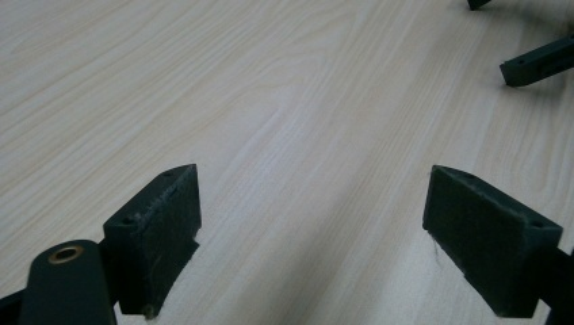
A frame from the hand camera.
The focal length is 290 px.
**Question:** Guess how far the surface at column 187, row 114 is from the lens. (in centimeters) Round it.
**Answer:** 20 centimeters.

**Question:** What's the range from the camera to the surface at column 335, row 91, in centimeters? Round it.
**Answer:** I'd say 21 centimeters.

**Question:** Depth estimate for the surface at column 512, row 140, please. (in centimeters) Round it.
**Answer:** Depth: 19 centimeters.

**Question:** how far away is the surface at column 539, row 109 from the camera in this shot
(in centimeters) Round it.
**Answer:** Looks like 21 centimeters.

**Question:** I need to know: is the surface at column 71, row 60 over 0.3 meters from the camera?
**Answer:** no

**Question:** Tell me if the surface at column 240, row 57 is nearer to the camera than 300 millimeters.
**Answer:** yes

